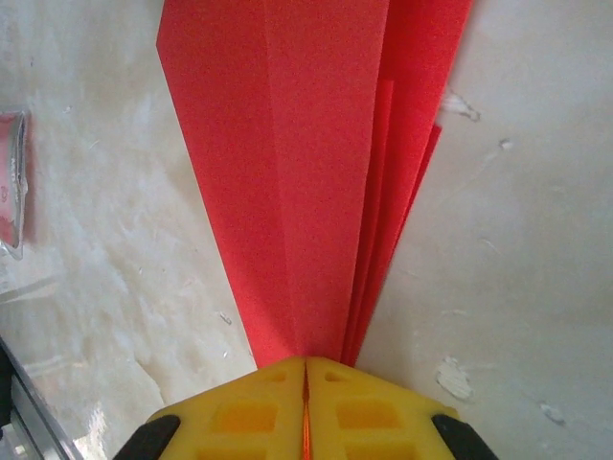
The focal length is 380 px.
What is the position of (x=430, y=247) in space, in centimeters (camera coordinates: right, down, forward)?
(2.5, 0.3, 7.5)

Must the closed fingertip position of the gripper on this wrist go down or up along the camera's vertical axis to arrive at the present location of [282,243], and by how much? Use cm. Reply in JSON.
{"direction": "up", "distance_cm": 3.3}

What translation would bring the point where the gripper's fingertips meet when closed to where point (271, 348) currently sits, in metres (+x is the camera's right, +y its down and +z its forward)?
(-0.010, -0.004, 0.009)

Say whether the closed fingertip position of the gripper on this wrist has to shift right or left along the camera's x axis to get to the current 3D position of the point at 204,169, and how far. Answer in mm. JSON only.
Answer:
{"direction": "left", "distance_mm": 31}

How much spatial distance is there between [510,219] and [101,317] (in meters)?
0.174

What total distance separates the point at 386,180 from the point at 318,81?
2.6cm

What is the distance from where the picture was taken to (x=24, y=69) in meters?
0.213

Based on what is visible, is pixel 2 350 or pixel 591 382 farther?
pixel 2 350

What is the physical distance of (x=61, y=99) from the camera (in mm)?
184

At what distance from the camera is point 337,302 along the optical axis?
86 millimetres

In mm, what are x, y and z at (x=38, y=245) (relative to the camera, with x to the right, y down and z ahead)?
(-157, 7, 218)

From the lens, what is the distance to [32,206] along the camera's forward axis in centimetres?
22.2

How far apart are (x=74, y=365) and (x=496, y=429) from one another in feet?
0.676

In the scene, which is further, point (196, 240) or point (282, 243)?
point (196, 240)

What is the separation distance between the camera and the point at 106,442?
0.584ft

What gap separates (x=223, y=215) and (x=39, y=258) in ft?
0.573

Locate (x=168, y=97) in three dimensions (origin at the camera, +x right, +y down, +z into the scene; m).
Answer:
(-0.047, -0.047, 0.128)

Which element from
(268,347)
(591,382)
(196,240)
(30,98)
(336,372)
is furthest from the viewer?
(30,98)

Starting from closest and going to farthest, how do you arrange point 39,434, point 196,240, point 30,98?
point 196,240 → point 30,98 → point 39,434

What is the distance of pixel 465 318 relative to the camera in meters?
0.072

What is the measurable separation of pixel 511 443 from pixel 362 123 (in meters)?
0.067

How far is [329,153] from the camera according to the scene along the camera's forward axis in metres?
0.082

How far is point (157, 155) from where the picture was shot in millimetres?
134

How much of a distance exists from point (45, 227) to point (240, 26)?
0.590 feet

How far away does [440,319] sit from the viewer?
0.245ft

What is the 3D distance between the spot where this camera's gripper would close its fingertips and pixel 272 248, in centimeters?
3.3

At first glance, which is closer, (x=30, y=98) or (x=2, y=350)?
(x=30, y=98)
